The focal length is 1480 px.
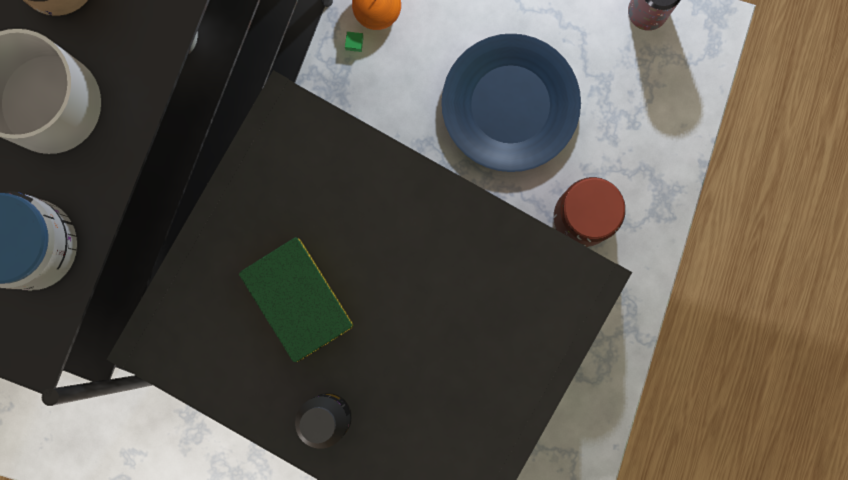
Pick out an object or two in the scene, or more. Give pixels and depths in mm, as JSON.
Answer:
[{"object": "sponge", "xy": [296, 299], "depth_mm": 1362}, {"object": "block", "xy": [354, 41], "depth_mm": 1906}]

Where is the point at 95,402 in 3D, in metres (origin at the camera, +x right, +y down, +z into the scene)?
(-0.422, 0.209, 1.904)

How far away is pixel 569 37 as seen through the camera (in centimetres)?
192.5

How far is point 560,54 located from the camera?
190.3 cm

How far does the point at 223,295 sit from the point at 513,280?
27.2cm

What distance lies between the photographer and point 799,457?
2605 millimetres

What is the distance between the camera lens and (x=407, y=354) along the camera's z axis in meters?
1.39

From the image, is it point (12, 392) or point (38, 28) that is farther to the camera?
point (12, 392)

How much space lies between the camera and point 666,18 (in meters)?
1.87

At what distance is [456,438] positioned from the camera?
1380 mm

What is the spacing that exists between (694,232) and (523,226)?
1298 mm

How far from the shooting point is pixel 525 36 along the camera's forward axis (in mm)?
1904

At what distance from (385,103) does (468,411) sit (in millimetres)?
644

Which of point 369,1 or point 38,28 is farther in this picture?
point 369,1

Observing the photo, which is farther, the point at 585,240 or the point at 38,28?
the point at 585,240

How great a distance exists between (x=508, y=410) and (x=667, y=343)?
50.68 inches

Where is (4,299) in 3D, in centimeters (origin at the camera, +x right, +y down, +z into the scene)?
(-35.9, 5.1, 126.9)

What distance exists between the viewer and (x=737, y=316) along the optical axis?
8.597 ft
